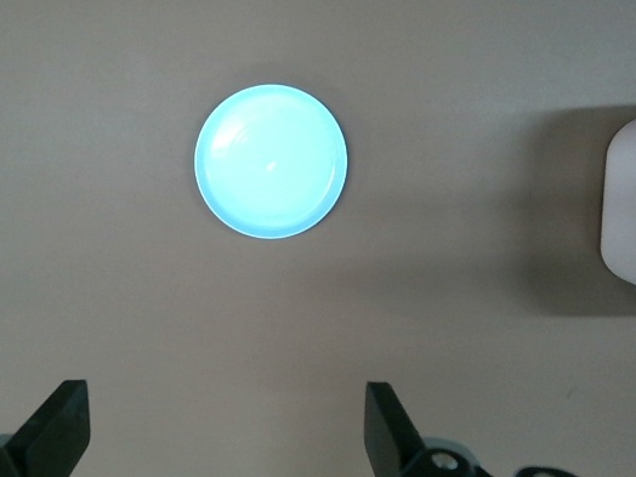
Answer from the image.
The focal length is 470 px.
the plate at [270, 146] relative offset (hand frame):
right by 3 centimeters; up by 13 centimeters; forward by 43 centimeters
